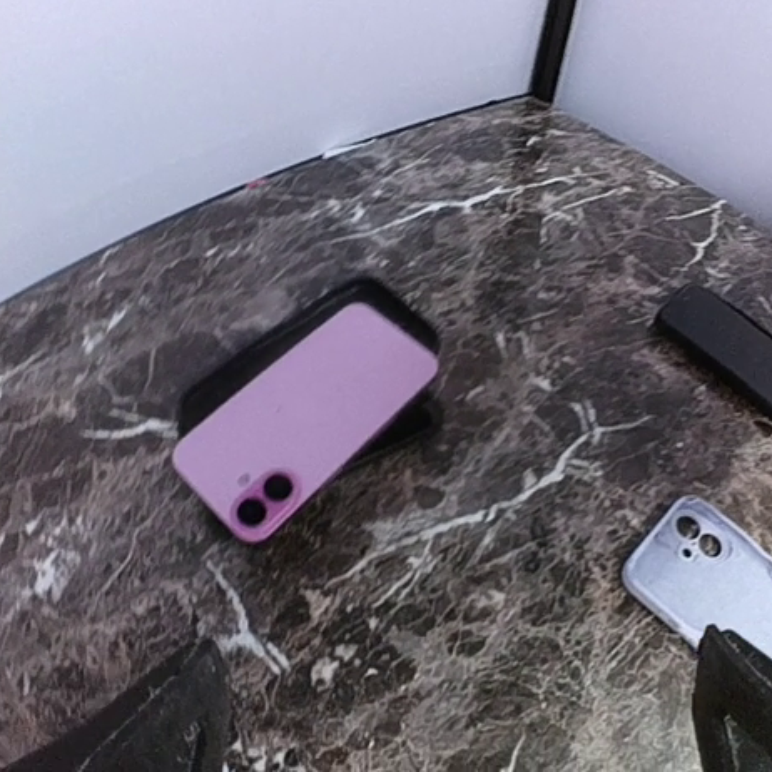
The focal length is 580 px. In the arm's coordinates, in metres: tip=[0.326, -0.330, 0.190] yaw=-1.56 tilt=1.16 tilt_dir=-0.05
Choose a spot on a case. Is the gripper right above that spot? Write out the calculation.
Case: pixel (739, 592)
Spot straight below the gripper: (408, 752)
Offset right in the image: about 0.186 m
Offset up in the image: about 0.075 m
Image right, in the arm's axes = (cos(yaw), sin(yaw)) = (cos(-1.56), sin(-1.56)) = (0.011, -1.000)
Image up, in the arm's axes = (-sin(yaw), cos(yaw)) = (1.000, 0.011)
Move = offset right * image right + offset up * image up = 0.186 * (0.011, -1.000) + 0.075 * (1.000, 0.011) = (0.077, -0.185) m
New position = tip + move = (0.326, -0.330) + (0.077, -0.185) = (0.403, -0.515) m
Distance to move = sqrt(0.077^2 + (-0.185)^2) = 0.200 m
Lined up (within 0.02 m)? 0.200 >= 0.02, so no
